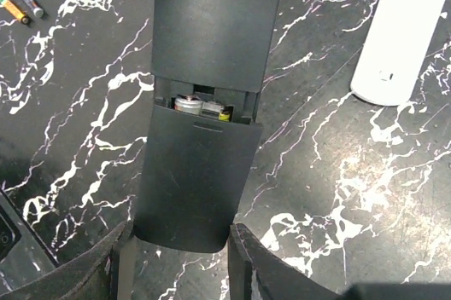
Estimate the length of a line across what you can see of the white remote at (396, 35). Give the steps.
Actual size ≈ 4.6 cm
Edges: (370, 26), (428, 46)
Size in the image = sqrt((428 - 370)^2 + (46 - 26)^2) = 61 px
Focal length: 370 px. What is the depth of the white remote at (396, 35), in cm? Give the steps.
Distance = focal length * actual size / size in the image = 370 * 4.6 / 61 = 27.9 cm
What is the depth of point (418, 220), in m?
0.294
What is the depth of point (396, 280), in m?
0.298
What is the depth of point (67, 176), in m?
0.396
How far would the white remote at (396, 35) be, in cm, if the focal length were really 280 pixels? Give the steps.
Distance = focal length * actual size / size in the image = 280 * 4.6 / 61 = 21.1 cm
